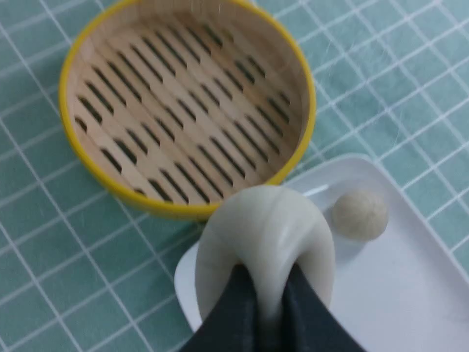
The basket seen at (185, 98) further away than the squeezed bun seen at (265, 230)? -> Yep.
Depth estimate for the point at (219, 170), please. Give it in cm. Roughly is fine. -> Along the camera's viewing axis, the point at (219, 170) is 42 centimeters out.
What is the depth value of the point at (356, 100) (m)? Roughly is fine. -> The point at (356, 100) lies at roughly 0.48 meters from the camera.
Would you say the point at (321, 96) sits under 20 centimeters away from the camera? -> Nope.
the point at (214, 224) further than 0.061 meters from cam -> Yep.
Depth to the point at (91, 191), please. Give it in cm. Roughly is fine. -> The distance from the camera to the point at (91, 191) is 42 centimeters.
